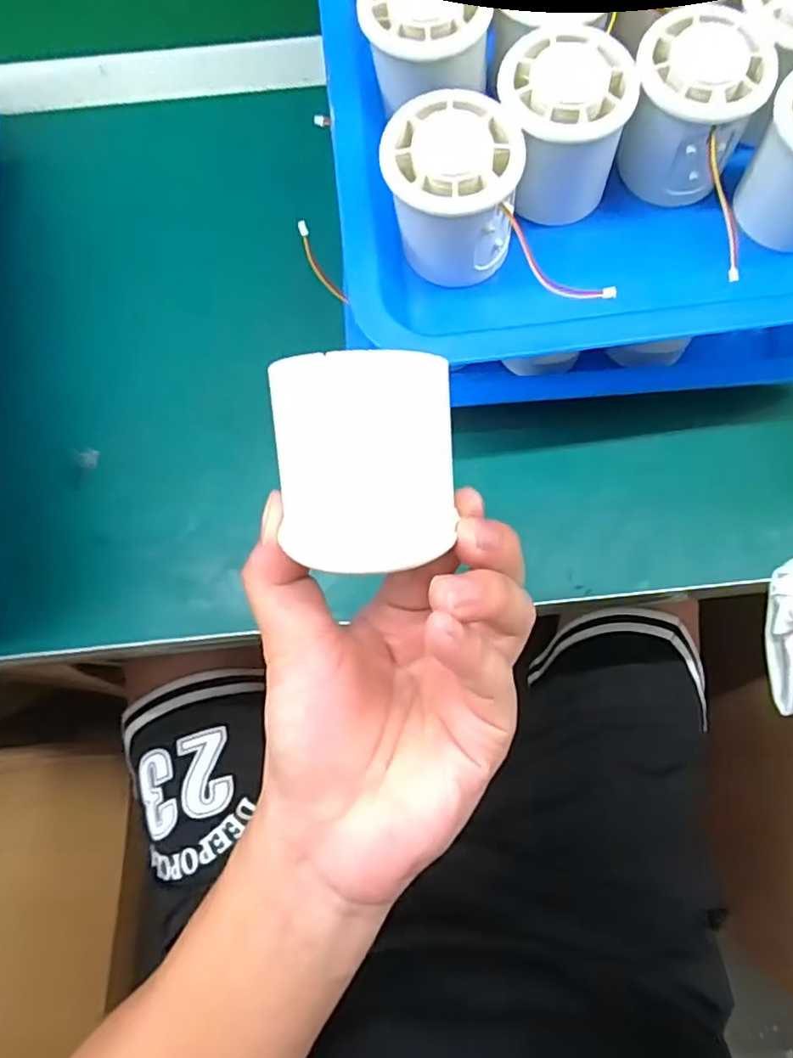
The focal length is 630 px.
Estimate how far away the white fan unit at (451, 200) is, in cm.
27.4
